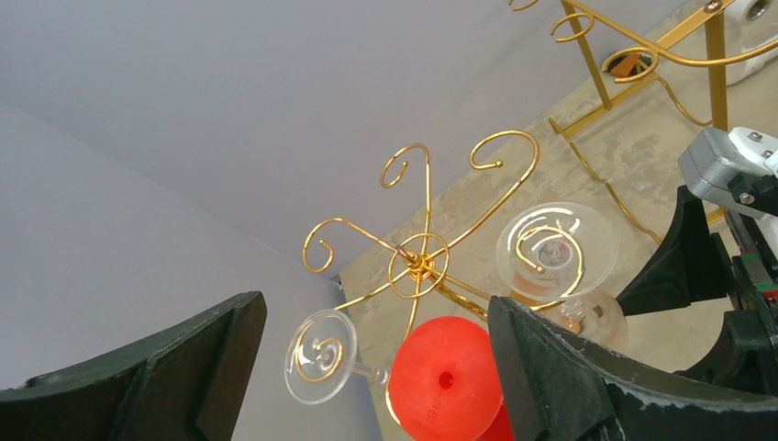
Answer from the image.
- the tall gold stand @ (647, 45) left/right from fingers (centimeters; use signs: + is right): +18.1
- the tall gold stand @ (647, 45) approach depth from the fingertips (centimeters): 18.7
